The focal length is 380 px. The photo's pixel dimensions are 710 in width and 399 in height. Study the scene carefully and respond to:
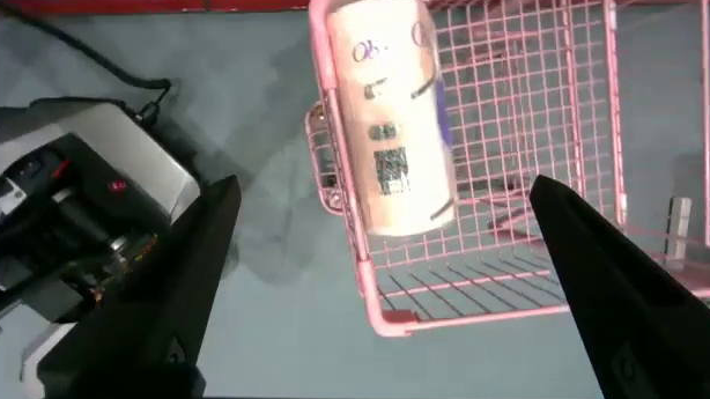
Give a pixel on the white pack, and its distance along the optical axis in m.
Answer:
(390, 122), 0.338 m

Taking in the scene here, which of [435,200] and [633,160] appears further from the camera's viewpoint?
[633,160]

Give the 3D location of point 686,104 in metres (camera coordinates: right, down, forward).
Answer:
(1.055, -0.303, 1.215)

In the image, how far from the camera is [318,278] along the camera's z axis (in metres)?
1.085

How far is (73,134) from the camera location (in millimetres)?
756

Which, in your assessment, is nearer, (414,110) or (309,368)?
(414,110)

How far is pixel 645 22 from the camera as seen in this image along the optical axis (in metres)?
1.141

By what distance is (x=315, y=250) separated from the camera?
3.516 ft

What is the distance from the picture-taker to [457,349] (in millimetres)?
1178

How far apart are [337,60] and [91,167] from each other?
677 mm

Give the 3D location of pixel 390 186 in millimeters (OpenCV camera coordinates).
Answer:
(31, -11, 343)

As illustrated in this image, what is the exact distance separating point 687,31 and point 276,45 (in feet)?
4.043

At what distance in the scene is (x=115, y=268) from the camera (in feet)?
2.891

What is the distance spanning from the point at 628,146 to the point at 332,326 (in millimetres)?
1104

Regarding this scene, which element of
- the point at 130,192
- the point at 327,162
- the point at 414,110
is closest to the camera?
the point at 414,110

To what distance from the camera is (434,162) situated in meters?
0.353

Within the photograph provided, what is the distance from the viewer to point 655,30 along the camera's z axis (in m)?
1.155

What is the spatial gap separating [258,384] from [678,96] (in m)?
1.586
